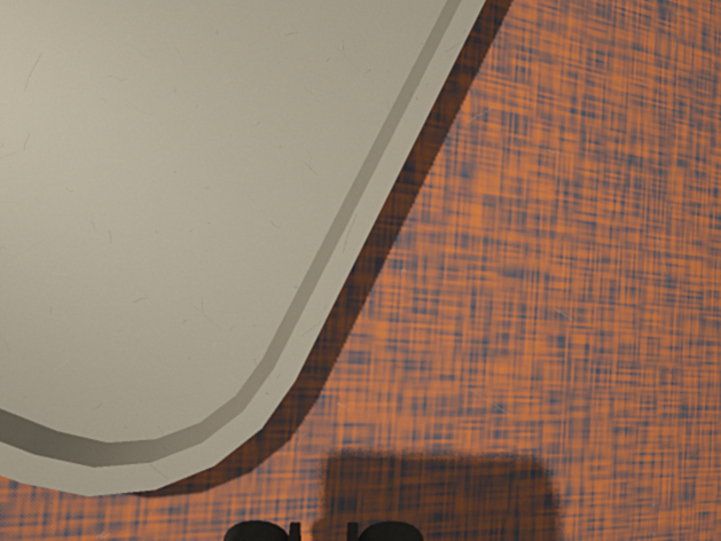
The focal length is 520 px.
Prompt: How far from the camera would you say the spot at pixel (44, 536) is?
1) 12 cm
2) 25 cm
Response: 1

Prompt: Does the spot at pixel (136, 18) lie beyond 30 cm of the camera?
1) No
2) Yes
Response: 1

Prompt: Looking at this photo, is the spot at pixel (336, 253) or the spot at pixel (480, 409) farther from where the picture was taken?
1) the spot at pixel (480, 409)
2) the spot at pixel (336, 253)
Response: 1

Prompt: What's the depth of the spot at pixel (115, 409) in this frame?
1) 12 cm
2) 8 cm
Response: 1

